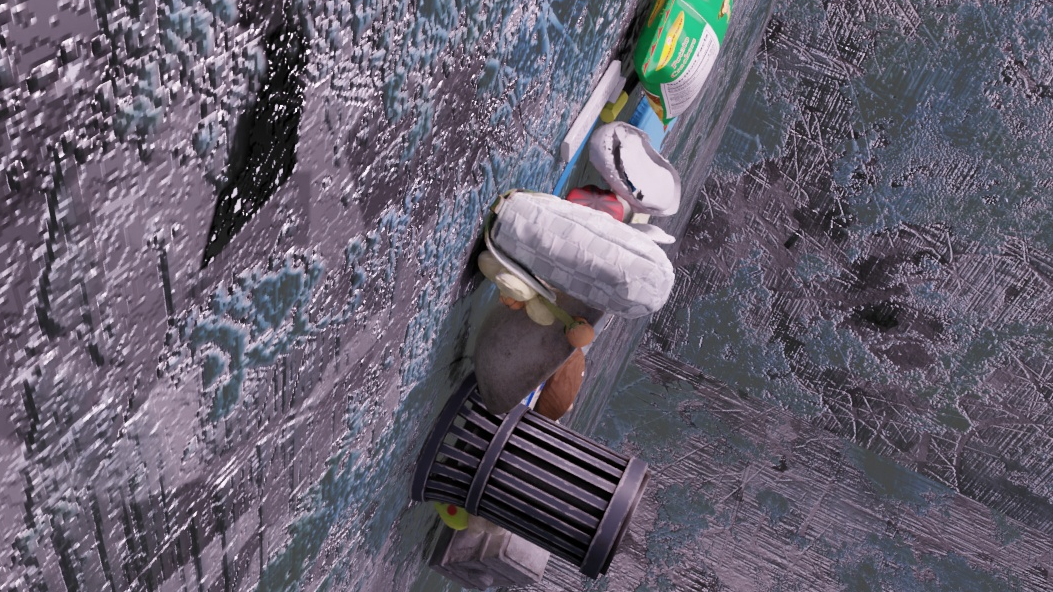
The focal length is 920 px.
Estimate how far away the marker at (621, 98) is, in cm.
110.5
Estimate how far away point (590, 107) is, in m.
0.982
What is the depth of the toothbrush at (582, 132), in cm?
103.7
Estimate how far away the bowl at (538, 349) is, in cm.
95.1
